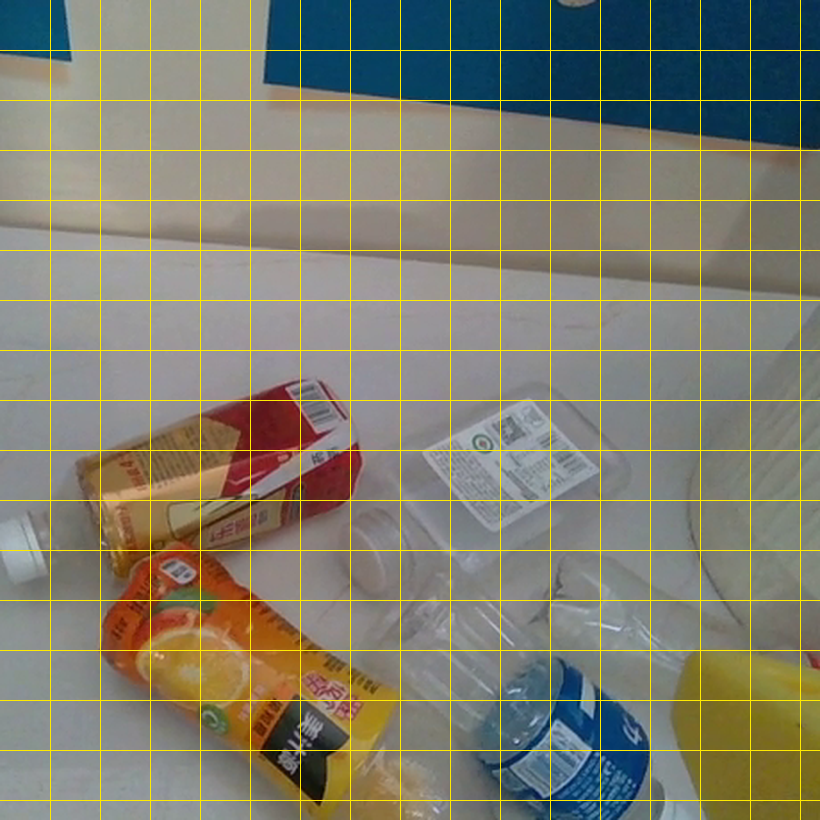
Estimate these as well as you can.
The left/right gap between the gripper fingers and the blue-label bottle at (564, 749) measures ten centimetres to the right.
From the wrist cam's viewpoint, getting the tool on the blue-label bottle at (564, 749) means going down.
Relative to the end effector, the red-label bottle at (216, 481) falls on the left.
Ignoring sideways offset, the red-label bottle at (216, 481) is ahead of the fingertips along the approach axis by twenty-two centimetres.
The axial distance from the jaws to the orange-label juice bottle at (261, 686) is fourteen centimetres.
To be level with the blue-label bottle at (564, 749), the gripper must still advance thirteen centimetres.
